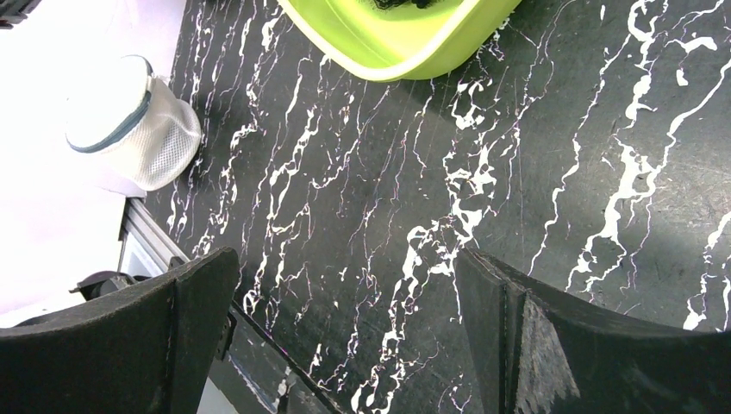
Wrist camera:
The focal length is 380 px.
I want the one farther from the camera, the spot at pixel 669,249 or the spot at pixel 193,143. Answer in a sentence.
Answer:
Comparing the spot at pixel 669,249 with the spot at pixel 193,143, the object at greater depth is the spot at pixel 193,143.
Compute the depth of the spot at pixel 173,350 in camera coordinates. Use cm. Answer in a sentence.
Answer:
Seen from the camera, the spot at pixel 173,350 lies at a depth of 9.3 centimetres.
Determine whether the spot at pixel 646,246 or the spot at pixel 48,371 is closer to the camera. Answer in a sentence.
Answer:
When the spot at pixel 646,246 and the spot at pixel 48,371 are compared by distance to the camera, the closer is the spot at pixel 48,371.
